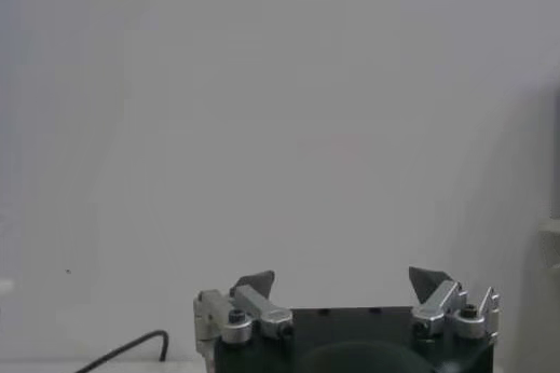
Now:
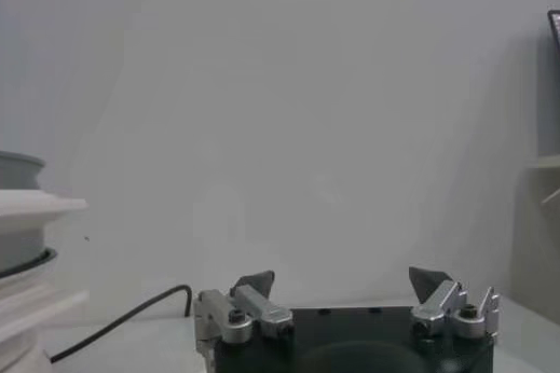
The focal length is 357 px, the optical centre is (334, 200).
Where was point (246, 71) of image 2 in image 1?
[244, 112]
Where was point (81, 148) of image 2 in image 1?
[71, 181]
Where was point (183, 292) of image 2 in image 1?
[160, 338]
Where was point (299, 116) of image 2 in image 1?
[295, 161]
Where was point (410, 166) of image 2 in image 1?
[410, 219]
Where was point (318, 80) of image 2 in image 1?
[318, 124]
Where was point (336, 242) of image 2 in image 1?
[325, 295]
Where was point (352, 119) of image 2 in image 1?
[351, 166]
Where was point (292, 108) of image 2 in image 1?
[289, 152]
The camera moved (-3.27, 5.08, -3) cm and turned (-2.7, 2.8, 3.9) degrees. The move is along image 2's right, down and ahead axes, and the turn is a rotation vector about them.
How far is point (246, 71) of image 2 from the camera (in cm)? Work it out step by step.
Same point in image 1: (244, 112)
Lens distortion: small
Without the rotation = (244, 112) rotated by (2.7, -2.8, -3.9) degrees = (217, 100)
Disparity in x = 217 - 246 = -29 px
Pixels from centre = 217 - 334 = -117 px
Depth = (focal length × move right - pixels from centre × move ahead) / disparity = (357 × (-3.27) - (-117) × (-3)) / (-29) = (-1167.39 - 351) / (-29) = -1518.39 / (-29) = 52.4 cm
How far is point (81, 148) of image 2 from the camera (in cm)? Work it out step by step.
Same point in image 1: (71, 181)
Lens distortion: small
Without the rotation = (71, 181) rotated by (2.7, -2.8, -3.9) degrees = (41, 182)
Disparity in x = 41 - 81 = -40 px
Pixels from centre = 41 - 334 = -293 px
Depth = (focal length × move right - pixels from centre × move ahead) / disparity = (357 × (-3.27) - (-293) × (-3)) / (-40) = (-1167.39 - 879) / (-40) = -2046.39 / (-40) = 51.2 cm
